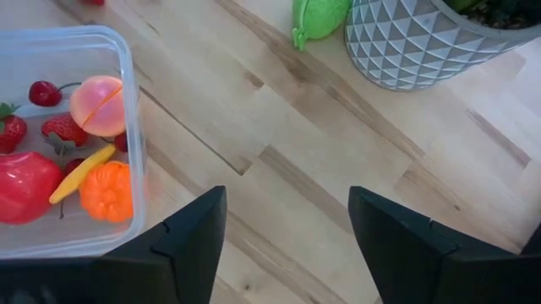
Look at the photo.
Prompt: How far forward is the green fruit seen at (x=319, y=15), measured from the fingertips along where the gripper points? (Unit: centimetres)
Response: approx. 19.4 centimetres

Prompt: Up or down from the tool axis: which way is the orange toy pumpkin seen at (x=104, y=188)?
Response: down

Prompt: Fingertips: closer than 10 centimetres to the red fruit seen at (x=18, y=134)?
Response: no

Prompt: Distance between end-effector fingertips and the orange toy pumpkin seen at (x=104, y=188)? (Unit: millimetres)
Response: approx. 184 millimetres

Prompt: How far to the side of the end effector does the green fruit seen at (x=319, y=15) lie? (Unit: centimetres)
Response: 3.8 centimetres right

